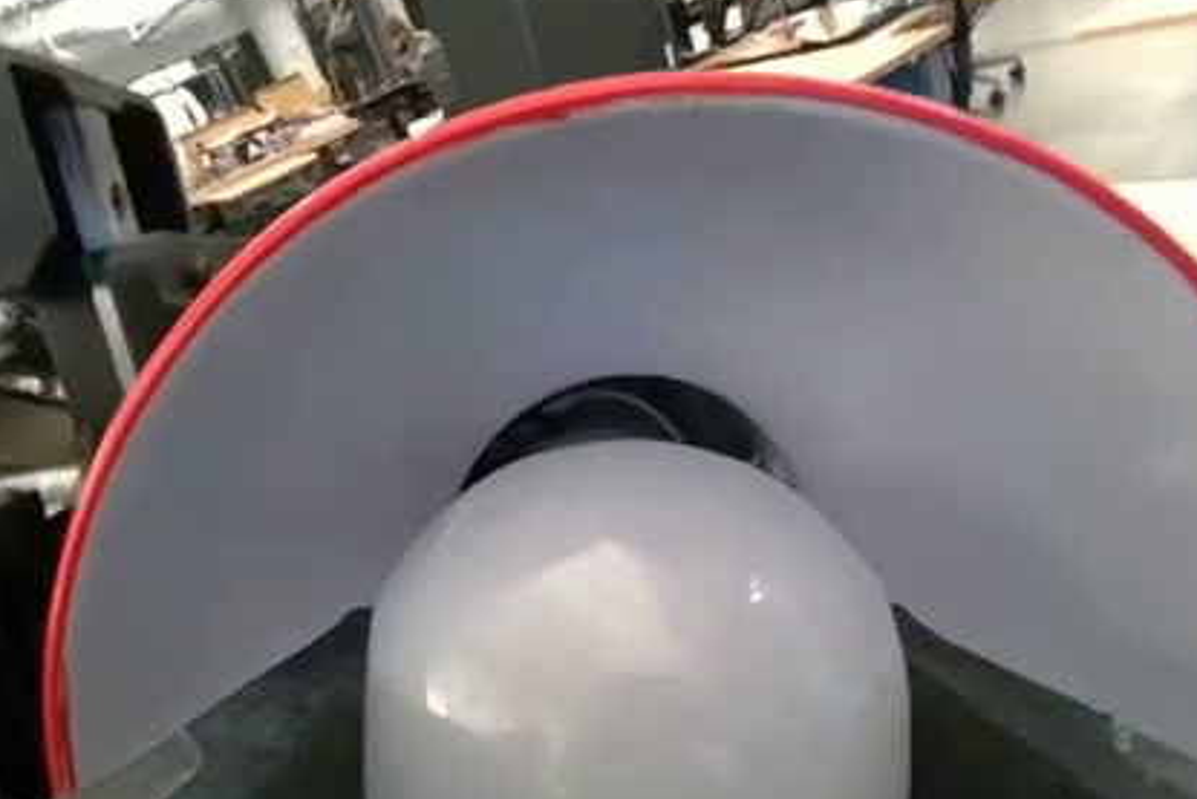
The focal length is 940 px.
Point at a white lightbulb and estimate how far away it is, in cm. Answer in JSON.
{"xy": [630, 687], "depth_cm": 7.7}
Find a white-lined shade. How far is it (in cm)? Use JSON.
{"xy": [1062, 387], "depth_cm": 9.3}
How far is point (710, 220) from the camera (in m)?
0.09
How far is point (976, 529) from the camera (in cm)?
10.2
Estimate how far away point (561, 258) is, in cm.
9.2
